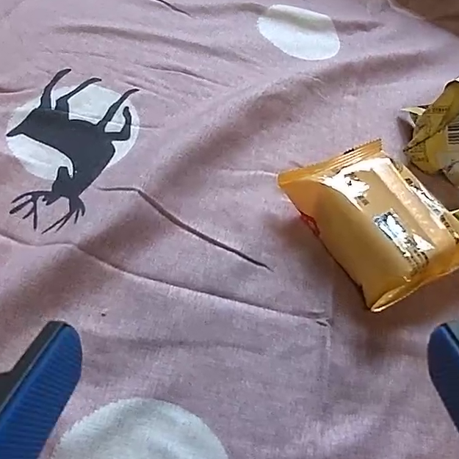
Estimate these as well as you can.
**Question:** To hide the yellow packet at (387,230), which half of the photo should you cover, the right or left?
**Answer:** right

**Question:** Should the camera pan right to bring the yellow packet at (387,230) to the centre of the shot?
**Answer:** yes

